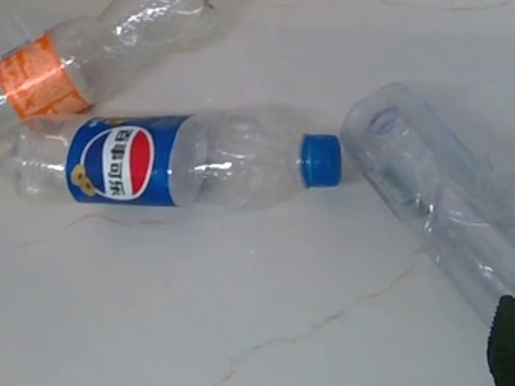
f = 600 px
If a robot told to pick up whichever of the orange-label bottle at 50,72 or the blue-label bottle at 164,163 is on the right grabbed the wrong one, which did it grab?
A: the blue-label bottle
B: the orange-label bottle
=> B: the orange-label bottle
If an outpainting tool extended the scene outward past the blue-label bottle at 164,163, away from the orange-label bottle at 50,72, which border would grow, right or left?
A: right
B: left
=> A: right
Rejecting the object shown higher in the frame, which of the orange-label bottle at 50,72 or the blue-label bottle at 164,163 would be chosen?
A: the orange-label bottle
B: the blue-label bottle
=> B: the blue-label bottle
